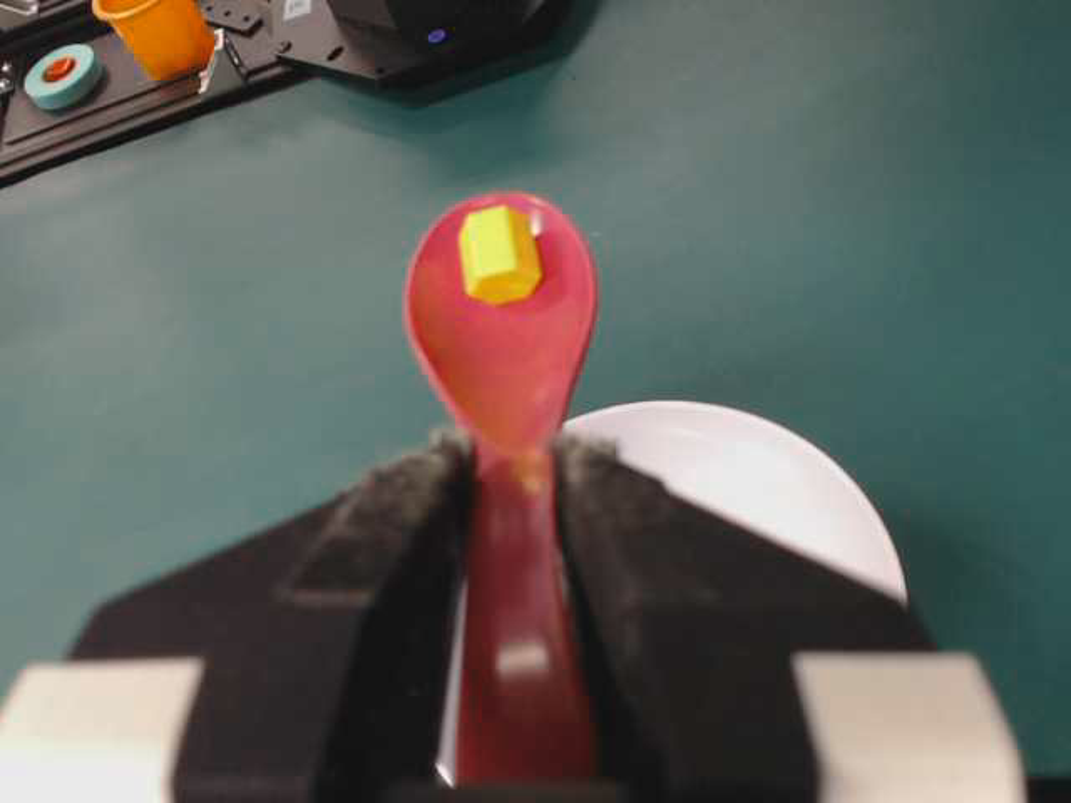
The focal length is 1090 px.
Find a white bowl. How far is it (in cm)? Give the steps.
Pixel: (753, 485)
Edge pixels: (614, 406), (891, 537)
Size in pixels = sqrt((891 - 614)**2 + (537 - 406)**2) = 306 px
Actual size ~ 10.0 cm
Distance from the camera = focal length * actual size / size in pixels = 1090 * 10.0 / 306 = 35.6 cm
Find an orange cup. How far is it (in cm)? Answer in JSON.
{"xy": [156, 34], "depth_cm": 65.6}
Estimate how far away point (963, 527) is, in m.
0.384
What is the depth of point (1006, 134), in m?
0.484
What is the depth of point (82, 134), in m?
0.671
